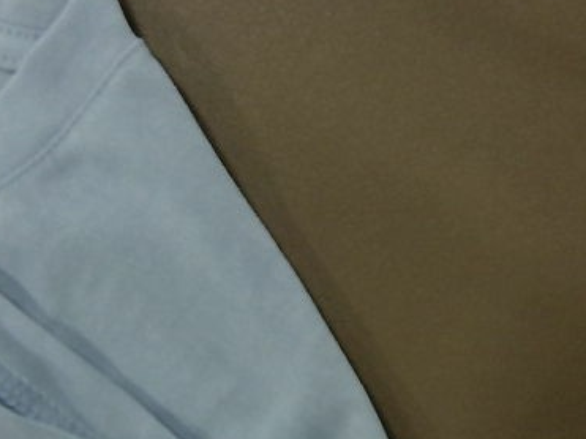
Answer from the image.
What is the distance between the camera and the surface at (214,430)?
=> 16.0 cm
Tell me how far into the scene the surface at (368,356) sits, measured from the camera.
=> 15.4 cm
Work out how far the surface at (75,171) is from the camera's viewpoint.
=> 17.0 cm
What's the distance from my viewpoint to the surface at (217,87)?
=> 16.5 cm
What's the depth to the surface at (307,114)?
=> 16.0 cm
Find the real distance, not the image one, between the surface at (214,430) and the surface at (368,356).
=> 3.8 cm
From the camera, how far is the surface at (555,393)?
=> 14.6 cm
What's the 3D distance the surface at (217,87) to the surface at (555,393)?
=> 9.7 cm
